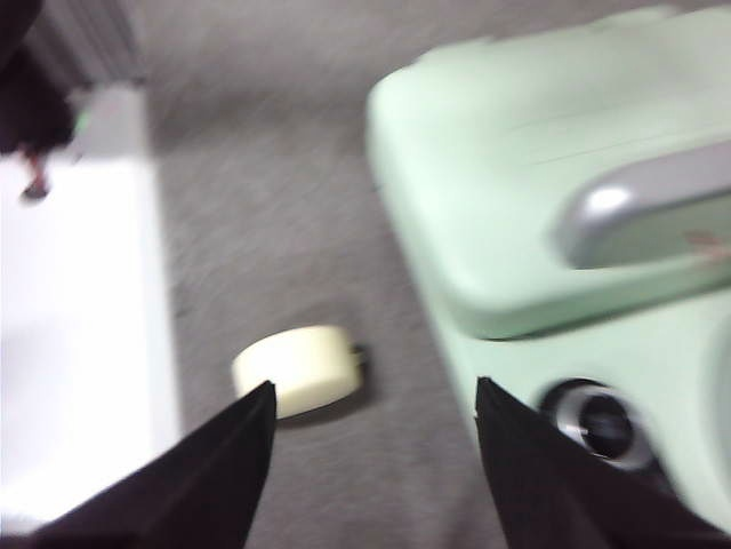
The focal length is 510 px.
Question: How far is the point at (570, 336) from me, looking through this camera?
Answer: I'd say 24.4 centimetres.

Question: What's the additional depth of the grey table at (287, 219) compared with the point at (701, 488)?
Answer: The grey table at (287, 219) sits 14.0 centimetres further back.

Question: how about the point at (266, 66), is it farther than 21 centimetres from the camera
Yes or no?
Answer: Yes.

